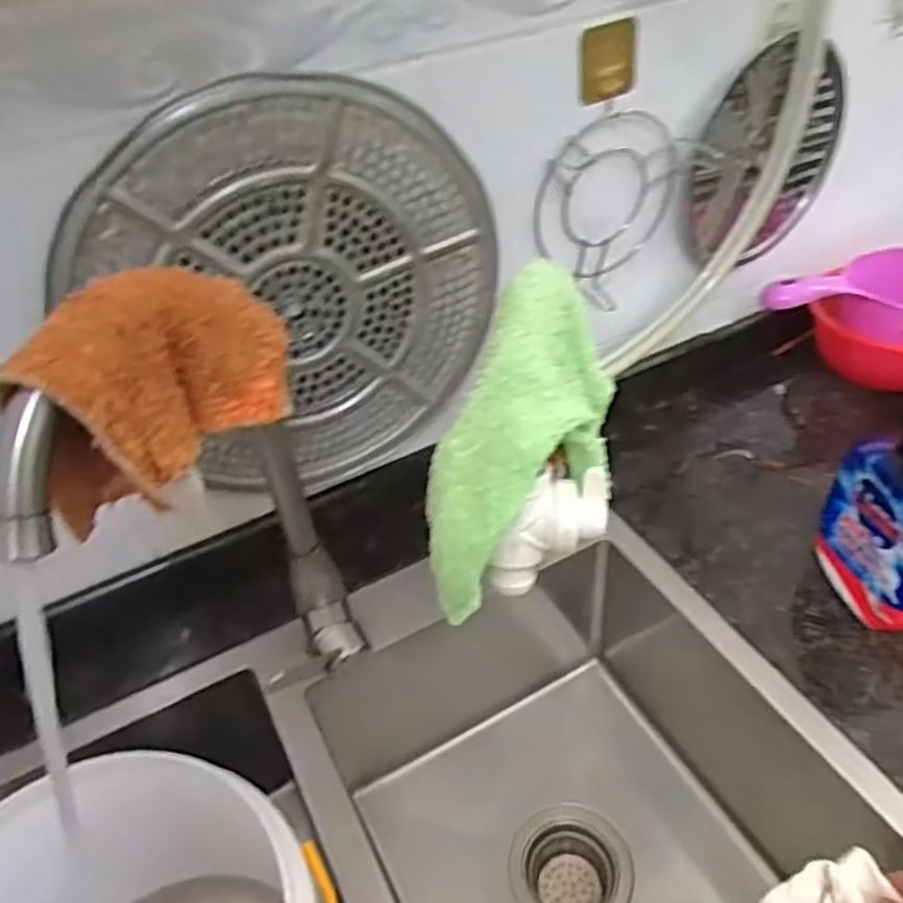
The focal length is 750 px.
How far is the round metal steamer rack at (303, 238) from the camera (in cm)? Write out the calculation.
Opposite edges: (127, 136), (468, 375)
Real span ≈ 32.8 cm
Apparent span = √((468 − 127)² + (375 − 136)²) = 416 px
Distance from the camera = focal length × real span ÷ apparent span = 750 × 32.8 ÷ 416 = 59.1 cm
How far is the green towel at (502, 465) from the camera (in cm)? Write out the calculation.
Opposite edges: (585, 306), (447, 621)
Real span ≈ 21.5 cm
Apparent span = √((585 − 447)² + (621 − 306)²) = 344 px
Distance from the camera = focal length × real span ÷ apparent span = 750 × 21.5 ÷ 344 = 46.9 cm
